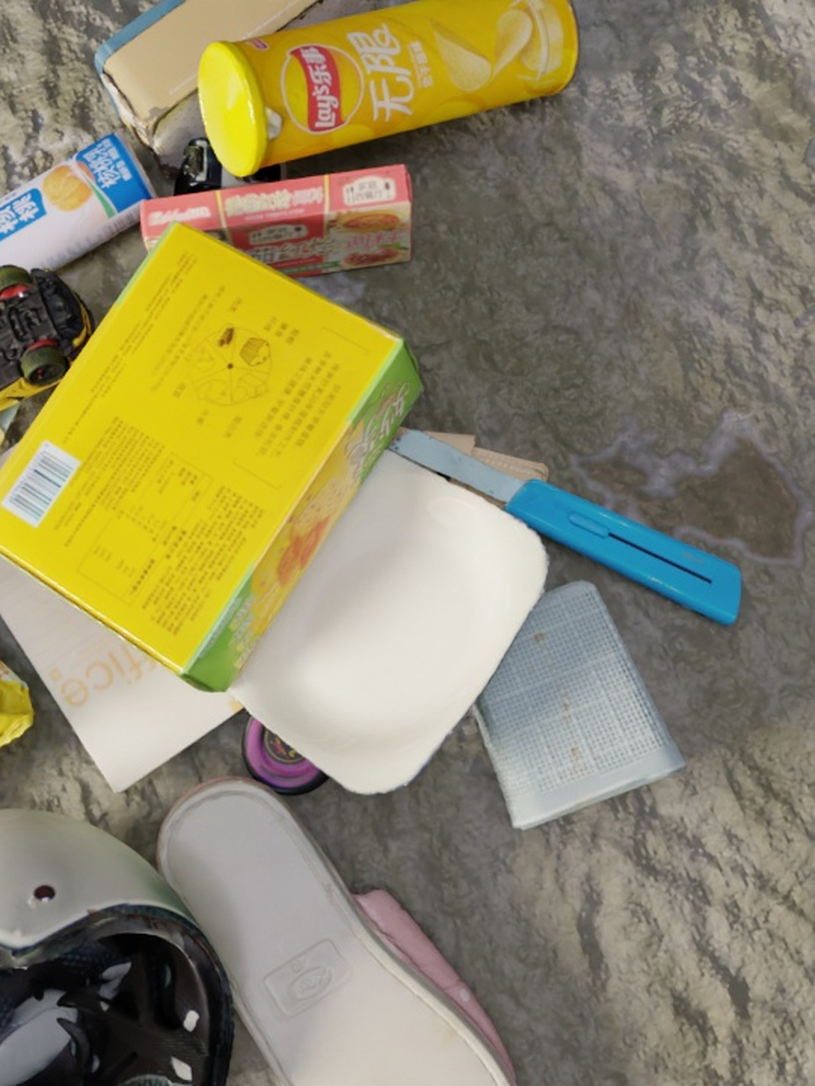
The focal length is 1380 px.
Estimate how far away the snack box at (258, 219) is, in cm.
80.8
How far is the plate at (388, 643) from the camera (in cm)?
73.7
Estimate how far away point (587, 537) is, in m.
0.78
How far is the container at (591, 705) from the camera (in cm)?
75.3
